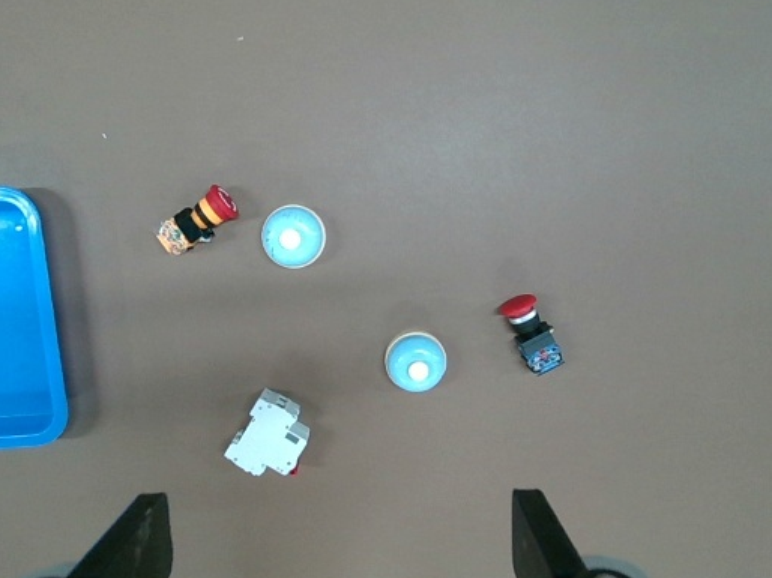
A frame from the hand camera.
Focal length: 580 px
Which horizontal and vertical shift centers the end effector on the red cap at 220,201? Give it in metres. 0.138 m left and 0.099 m up
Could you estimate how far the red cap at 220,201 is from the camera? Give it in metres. around 0.558 m
